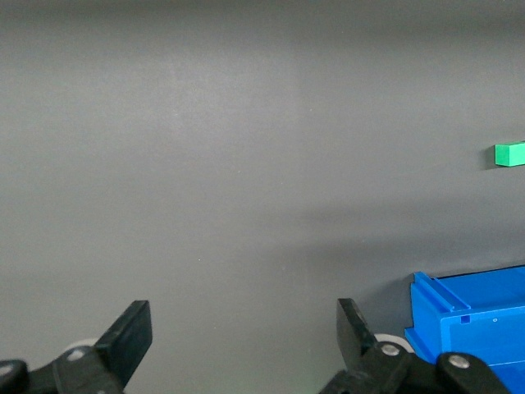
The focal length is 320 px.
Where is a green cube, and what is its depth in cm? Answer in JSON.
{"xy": [511, 152], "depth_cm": 52.2}
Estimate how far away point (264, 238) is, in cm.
59.3
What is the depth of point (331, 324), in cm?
62.4
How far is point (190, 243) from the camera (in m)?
0.598
